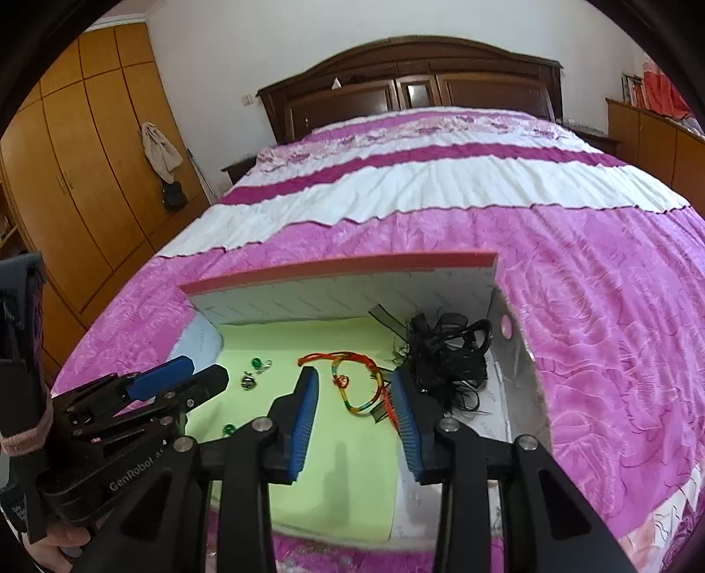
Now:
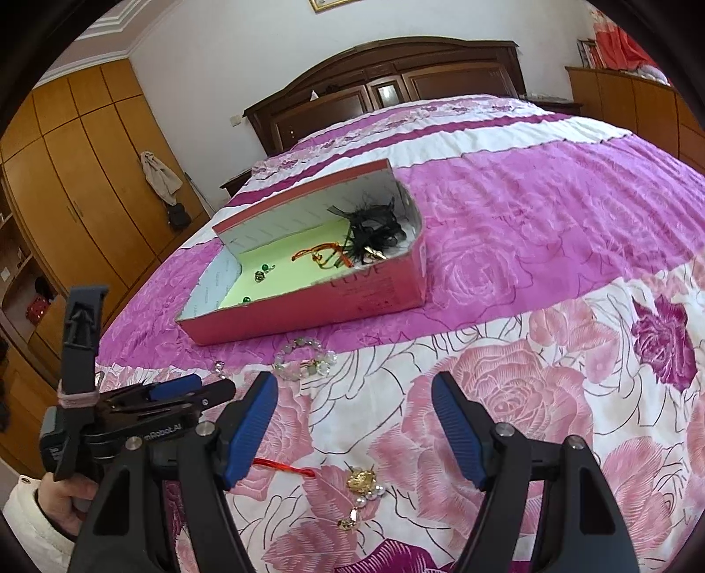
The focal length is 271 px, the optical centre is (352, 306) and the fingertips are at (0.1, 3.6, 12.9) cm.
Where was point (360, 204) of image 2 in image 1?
[425, 308]
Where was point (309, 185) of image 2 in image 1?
[344, 263]
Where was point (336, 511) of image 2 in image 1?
out of view
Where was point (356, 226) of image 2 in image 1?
[416, 349]
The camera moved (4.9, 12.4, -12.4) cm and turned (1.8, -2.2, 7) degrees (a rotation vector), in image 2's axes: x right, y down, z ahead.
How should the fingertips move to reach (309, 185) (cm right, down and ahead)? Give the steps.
Match in image 1: (344, 263)
Lens distortion: too large to triangulate
Depth ≈ 30.1 cm
Right of the camera ≈ -5.2 cm
Down from the camera ≈ -14.7 cm
Offset = (right, down, depth) − fingertips = (-5.2, -14.7, 30.1) − (0.1, 3.6, 12.9) = (-5.3, -18.3, 17.2) cm
Between the fingers? no
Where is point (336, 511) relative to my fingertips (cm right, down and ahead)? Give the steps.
Match in image 1: out of view, so can't triangulate
Depth ≈ 12.2 cm
Right of the camera ≈ -0.9 cm
Down from the camera ≈ 11.7 cm
Offset = (right, down, depth) − fingertips = (-0.9, 11.7, 12.2) − (0.1, 3.6, 12.9) = (-1.0, 8.1, -0.7) cm
Between the fingers? no
